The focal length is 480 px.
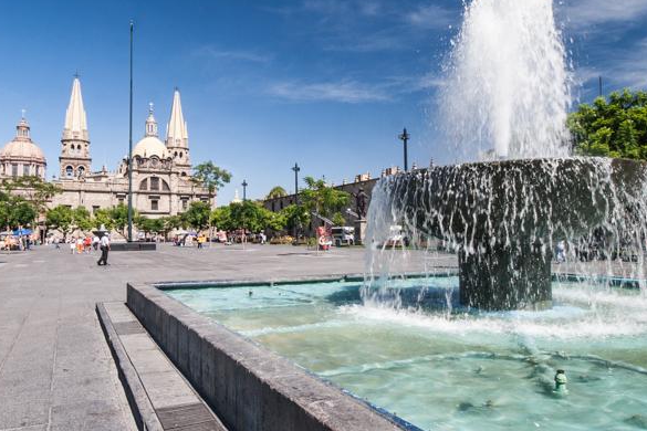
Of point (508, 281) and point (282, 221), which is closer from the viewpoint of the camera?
point (508, 281)

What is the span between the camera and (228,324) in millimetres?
6435

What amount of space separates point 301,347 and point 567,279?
927cm

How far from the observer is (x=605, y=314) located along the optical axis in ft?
24.1

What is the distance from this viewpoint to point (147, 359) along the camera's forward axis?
4.86 meters

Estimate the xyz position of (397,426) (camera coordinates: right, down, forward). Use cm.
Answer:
(31, 90, 211)

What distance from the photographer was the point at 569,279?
40.1 ft

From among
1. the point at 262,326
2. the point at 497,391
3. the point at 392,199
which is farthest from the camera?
the point at 392,199

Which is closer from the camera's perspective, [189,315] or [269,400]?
[269,400]

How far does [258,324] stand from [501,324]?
10.3ft

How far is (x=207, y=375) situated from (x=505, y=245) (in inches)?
196

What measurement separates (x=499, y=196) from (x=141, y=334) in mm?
5069

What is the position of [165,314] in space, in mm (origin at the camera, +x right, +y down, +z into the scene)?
(-1743, 1090, 5159)

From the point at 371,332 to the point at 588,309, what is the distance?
372 cm

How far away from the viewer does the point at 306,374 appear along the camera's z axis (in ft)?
9.23

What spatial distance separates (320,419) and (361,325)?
4.42m

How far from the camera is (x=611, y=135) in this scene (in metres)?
27.5

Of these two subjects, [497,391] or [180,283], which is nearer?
[497,391]

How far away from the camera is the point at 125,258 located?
26.7 metres

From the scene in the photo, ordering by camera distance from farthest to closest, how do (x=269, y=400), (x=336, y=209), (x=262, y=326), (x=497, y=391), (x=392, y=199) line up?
(x=336, y=209) → (x=392, y=199) → (x=262, y=326) → (x=497, y=391) → (x=269, y=400)

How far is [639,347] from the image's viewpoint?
532 centimetres

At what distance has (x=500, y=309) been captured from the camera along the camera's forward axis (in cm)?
740

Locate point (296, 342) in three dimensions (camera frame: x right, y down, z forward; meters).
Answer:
(-0.31, 1.42, 5.43)
